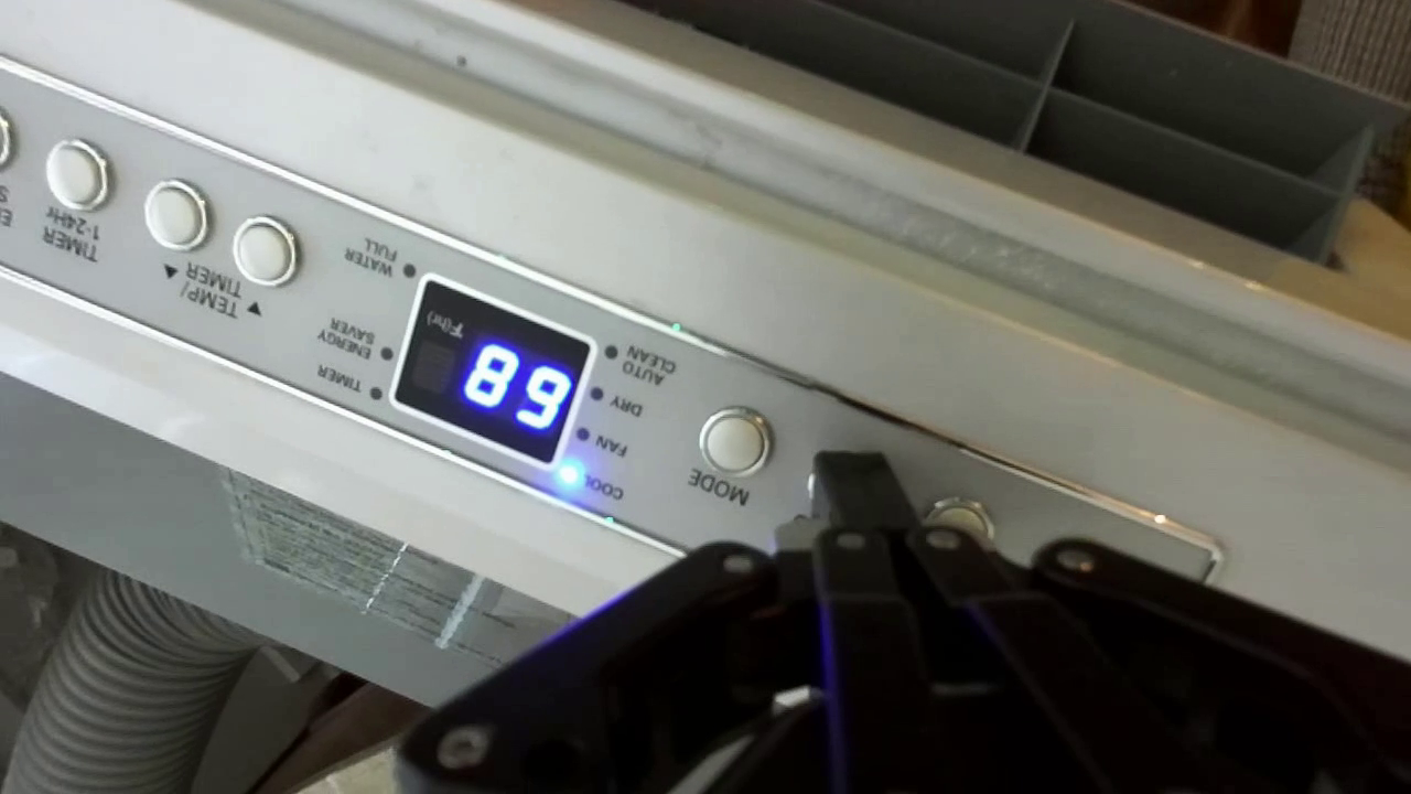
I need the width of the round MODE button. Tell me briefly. 0.6 inches
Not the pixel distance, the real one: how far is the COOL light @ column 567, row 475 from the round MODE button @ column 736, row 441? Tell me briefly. Close to 1.6 inches.
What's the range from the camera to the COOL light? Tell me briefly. Estimated at 7.3 inches.
